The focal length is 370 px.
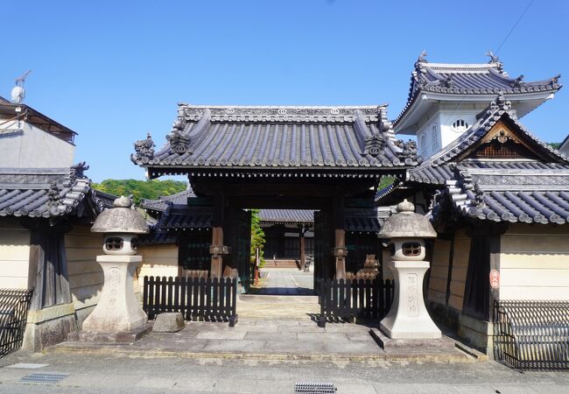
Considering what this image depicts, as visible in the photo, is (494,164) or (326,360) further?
(494,164)

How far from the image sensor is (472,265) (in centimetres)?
816

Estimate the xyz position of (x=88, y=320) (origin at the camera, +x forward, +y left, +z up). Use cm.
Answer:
(827, 440, -277)

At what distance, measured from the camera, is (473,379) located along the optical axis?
627 cm

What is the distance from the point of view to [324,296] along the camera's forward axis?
9.97 meters

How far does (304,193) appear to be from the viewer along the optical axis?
1187 cm

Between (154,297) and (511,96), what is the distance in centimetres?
2092

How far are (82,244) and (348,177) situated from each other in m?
7.34

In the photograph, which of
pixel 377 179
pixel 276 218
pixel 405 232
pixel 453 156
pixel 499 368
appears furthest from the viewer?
pixel 276 218

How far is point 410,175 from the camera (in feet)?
46.0

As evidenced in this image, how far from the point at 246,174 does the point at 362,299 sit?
476cm

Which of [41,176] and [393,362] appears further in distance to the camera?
[41,176]

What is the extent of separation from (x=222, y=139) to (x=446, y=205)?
7.54 metres

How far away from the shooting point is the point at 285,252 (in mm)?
38656

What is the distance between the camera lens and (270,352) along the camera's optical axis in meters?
7.44

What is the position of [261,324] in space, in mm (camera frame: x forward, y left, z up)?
(10039, 634, -3482)

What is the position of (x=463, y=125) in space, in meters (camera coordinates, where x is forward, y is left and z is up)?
(21.66, -10.56, 4.21)

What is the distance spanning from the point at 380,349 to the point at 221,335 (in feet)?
12.2

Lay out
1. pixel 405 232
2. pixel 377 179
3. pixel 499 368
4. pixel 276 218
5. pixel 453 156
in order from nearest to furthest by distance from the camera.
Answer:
pixel 499 368
pixel 405 232
pixel 377 179
pixel 453 156
pixel 276 218

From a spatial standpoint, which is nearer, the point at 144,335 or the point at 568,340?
the point at 568,340

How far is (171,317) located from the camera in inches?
363

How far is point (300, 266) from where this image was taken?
36.9 meters

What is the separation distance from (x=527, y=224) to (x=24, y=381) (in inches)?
379
